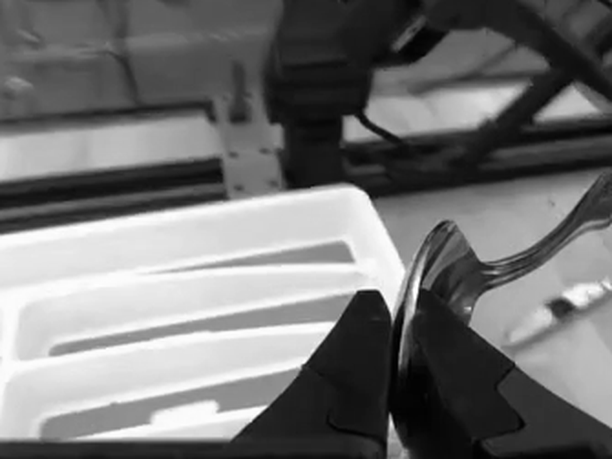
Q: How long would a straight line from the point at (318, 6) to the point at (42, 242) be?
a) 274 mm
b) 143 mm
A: a
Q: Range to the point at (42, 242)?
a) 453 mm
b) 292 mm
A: a
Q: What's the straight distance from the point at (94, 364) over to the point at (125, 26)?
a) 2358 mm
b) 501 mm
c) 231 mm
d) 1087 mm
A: a
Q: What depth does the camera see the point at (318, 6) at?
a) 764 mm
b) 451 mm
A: b
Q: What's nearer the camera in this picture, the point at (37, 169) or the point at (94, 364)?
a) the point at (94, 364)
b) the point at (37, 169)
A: a
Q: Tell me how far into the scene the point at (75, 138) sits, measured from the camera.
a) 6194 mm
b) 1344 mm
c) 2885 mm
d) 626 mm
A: d
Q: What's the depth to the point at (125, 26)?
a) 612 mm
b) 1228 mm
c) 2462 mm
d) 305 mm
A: c
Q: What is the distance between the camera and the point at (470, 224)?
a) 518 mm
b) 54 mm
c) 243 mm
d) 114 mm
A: a
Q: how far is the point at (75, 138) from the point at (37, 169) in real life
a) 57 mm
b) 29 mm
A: a
